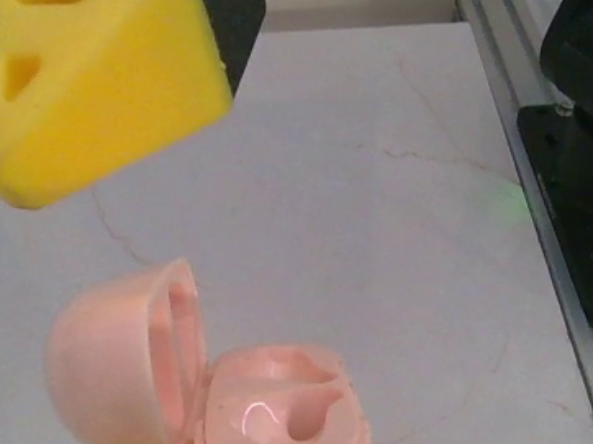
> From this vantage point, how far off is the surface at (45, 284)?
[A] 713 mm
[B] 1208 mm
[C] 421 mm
[C] 421 mm
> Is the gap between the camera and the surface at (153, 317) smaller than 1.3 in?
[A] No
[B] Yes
[A] No
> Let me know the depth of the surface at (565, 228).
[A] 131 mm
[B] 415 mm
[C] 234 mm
[B] 415 mm
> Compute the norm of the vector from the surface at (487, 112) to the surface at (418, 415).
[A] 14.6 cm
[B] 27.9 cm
[B] 27.9 cm
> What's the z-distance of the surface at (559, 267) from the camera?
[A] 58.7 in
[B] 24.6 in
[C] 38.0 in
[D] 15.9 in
[D] 15.9 in
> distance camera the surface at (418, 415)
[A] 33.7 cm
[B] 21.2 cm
[A] 33.7 cm
